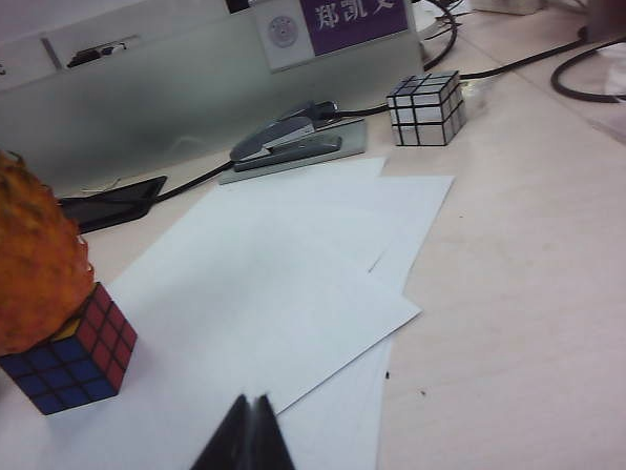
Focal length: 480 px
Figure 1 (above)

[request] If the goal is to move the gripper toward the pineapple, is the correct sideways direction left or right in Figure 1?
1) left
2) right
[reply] 1
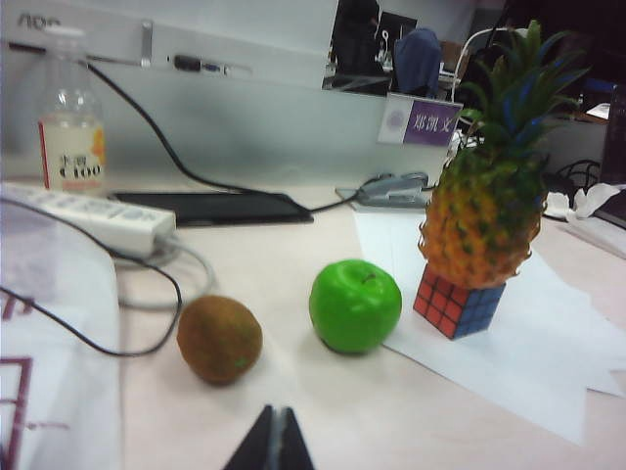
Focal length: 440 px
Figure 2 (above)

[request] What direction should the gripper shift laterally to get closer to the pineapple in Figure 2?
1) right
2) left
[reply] 1
